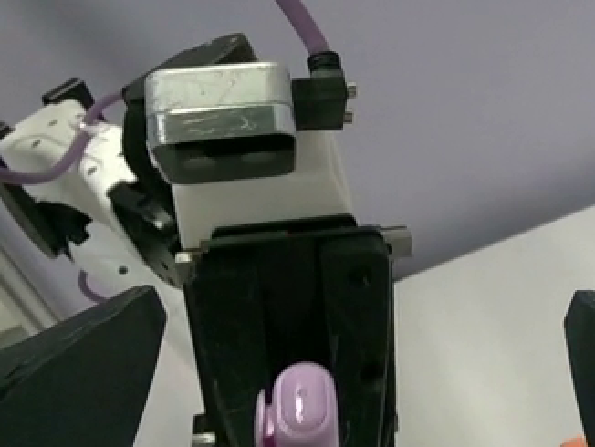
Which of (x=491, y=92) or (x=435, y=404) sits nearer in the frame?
(x=435, y=404)

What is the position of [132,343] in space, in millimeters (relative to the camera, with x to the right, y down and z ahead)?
(-30, 22, 139)

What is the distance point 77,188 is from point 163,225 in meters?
0.120

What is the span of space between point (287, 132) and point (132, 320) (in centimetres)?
8.7

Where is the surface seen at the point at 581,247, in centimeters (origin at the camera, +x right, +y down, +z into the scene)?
(31.8, 2.7, 77.3)

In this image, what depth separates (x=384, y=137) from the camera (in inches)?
31.16

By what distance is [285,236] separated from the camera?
0.773 feet

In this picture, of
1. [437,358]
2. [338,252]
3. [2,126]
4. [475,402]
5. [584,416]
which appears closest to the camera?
[584,416]

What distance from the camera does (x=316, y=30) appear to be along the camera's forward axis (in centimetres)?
24.3

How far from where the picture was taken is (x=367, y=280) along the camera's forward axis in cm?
23.4

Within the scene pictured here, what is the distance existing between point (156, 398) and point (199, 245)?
63.0 centimetres

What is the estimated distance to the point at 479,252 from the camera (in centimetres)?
83.5

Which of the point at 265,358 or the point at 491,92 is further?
the point at 491,92

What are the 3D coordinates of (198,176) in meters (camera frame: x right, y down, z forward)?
(-0.030, -0.014, 0.223)

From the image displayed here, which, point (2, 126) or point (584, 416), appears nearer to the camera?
point (584, 416)

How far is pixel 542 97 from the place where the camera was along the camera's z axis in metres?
0.791

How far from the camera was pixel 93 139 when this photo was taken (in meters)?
0.471

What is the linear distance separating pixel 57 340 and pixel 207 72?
115mm

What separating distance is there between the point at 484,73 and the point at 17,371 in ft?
2.392

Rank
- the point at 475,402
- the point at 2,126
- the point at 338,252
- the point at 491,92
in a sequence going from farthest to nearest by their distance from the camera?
1. the point at 491,92
2. the point at 475,402
3. the point at 2,126
4. the point at 338,252

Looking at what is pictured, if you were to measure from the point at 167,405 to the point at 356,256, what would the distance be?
63.9 cm

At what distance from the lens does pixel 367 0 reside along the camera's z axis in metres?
0.705

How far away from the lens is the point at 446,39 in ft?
2.421
